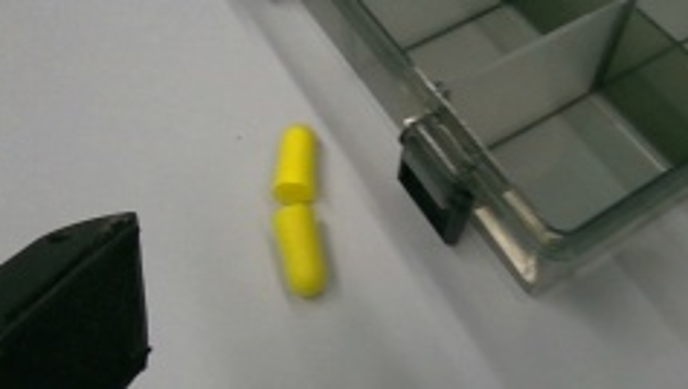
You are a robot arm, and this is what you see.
Could you estimate how far the earplugs located at column 300, row 213 is from the camera? Roughly is fine. About 18 centimeters
camera to the point at column 413, row 134 longer than camera to the point at column 521, row 24? (Y/N) N
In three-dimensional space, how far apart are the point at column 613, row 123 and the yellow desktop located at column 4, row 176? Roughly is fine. Not in view
Can you tell how far the point at column 126, row 207 is from the camera? Roughly is fine. About 20 centimeters
